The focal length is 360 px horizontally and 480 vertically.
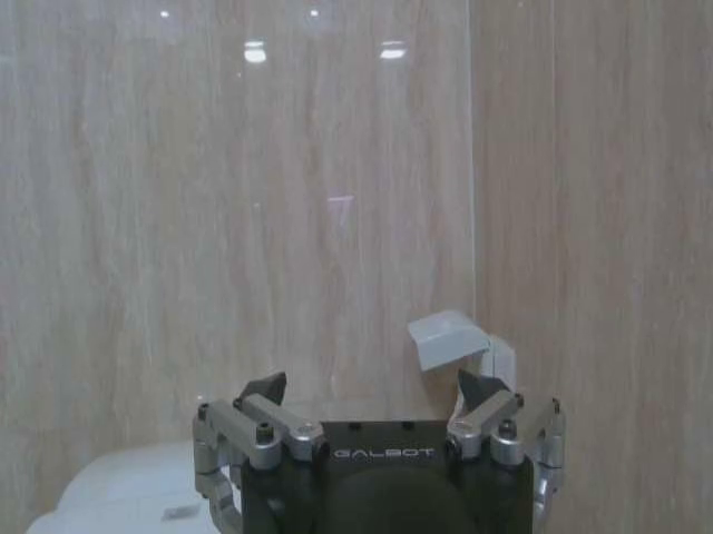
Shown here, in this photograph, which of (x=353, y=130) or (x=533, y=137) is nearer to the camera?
(x=533, y=137)

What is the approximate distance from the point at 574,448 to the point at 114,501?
576 mm

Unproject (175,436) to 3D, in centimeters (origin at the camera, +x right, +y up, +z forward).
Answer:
(-34.1, -23.5, 67.1)

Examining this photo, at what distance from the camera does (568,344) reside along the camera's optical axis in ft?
1.422

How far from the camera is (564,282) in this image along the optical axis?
438mm

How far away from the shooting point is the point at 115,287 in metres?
0.646

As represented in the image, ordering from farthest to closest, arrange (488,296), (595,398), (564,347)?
(488,296)
(564,347)
(595,398)

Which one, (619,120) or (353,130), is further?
(353,130)

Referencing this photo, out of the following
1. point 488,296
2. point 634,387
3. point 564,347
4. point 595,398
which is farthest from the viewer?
point 488,296

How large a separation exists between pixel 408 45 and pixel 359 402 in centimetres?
50.8

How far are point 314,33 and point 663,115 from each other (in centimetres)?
52.8

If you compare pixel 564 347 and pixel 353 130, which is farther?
pixel 353 130

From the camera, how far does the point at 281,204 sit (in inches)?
25.93

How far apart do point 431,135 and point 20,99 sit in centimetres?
72.0

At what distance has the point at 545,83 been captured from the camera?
462 mm

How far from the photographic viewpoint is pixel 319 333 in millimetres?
680

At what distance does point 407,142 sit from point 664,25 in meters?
0.400

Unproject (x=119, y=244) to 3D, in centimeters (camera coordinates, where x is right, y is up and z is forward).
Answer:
(-42.5, 3.3, 64.3)

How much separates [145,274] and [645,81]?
0.733 meters

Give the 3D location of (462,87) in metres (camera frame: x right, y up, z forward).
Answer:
(0.194, 0.254, 0.670)

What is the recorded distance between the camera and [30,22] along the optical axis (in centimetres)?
62.3

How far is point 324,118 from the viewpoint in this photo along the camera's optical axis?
25.81 inches

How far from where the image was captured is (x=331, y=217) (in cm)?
66.6
